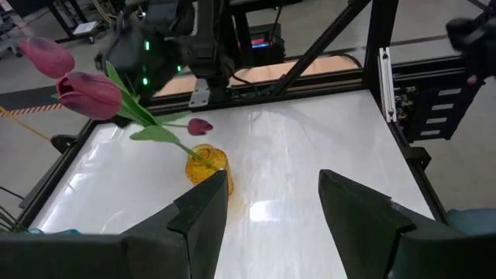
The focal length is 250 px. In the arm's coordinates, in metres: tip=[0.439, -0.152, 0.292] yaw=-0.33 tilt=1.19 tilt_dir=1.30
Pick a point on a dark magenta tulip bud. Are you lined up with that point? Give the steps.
Dark magenta tulip bud: pixel (90, 96)
Going straight down, the gripper lands: below the image
Offset right in the image ≈ -0.144 m
Offset up in the image ≈ 0.110 m
Image right, in the arm's axes = (cos(yaw), sin(yaw)) = (cos(-0.33), sin(-0.33)) = (0.946, -0.324)
Image up, in the arm's axes = (-sin(yaw), cos(yaw)) = (0.324, 0.946)
Move = offset right · image right + offset up · image up = -0.144 · (0.946, -0.324) + 0.110 · (0.324, 0.946) = (-0.101, 0.151) m
Target = tip + move = (0.439, -0.152) + (-0.101, 0.151) = (0.338, -0.001) m
Length of the move = √((-0.101)² + 0.151²) = 0.182 m
Lined up (within 0.02 m)? 0.182 ≥ 0.02, so no
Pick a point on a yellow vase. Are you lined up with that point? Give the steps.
Yellow vase: pixel (198, 170)
Going straight down, the gripper lands: below the image
Offset right in the image ≈ -0.122 m
Offset up in the image ≈ 0.195 m
Image right, in the arm's axes = (cos(yaw), sin(yaw)) = (cos(-0.33), sin(-0.33)) = (0.946, -0.324)
Image up, in the arm's axes = (-sin(yaw), cos(yaw)) = (0.324, 0.946)
Move = offset right · image right + offset up · image up = -0.122 · (0.946, -0.324) + 0.195 · (0.324, 0.946) = (-0.052, 0.224) m
Target = tip + move = (0.439, -0.152) + (-0.052, 0.224) = (0.387, 0.072) m
Length of the move = √((-0.052)² + 0.224²) = 0.230 m
Lined up (within 0.02 m)? 0.230 ≥ 0.02, so no
